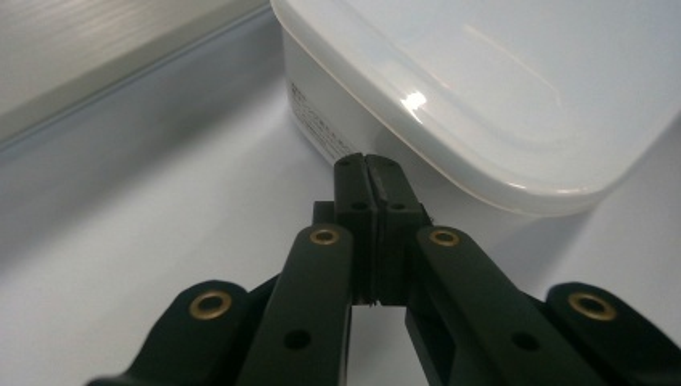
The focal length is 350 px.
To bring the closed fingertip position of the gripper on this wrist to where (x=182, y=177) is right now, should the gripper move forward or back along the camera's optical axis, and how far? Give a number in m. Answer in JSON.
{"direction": "forward", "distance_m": 0.024}

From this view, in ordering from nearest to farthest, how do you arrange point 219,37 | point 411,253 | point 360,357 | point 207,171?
1. point 411,253
2. point 360,357
3. point 207,171
4. point 219,37

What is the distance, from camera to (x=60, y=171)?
0.430 feet

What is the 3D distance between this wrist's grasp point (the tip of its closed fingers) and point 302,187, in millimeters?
38

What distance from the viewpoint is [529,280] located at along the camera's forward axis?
0.435 ft

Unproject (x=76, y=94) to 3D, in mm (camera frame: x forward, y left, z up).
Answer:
(135, 104, 39)

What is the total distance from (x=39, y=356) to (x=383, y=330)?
0.11 metres

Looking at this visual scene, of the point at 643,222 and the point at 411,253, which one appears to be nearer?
the point at 411,253

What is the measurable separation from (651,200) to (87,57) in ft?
0.81

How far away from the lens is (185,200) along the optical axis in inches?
5.19

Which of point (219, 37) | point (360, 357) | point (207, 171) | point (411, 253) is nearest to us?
point (411, 253)

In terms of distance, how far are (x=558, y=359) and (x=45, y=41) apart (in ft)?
0.63

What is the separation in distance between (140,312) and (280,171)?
69 millimetres

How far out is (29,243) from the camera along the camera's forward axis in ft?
0.39

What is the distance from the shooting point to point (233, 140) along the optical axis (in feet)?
0.48

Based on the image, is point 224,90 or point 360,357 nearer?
point 360,357

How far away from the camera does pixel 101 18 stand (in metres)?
0.15

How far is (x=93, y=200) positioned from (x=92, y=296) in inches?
1.41

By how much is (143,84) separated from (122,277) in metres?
0.09

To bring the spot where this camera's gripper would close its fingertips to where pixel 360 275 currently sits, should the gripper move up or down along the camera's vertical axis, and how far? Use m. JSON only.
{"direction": "down", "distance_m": 0.018}

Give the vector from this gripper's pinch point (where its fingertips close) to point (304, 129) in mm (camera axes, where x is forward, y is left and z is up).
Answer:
(34, 25, 29)

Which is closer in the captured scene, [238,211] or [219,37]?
[238,211]

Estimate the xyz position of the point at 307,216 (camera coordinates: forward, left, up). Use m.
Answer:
(0.135, 0.013, -0.009)

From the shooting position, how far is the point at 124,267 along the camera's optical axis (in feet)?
0.39

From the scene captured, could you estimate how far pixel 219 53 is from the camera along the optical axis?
16.6 centimetres

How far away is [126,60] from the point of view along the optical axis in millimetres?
141

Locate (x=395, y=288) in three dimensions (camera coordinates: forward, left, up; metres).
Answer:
(0.084, -0.013, -0.023)
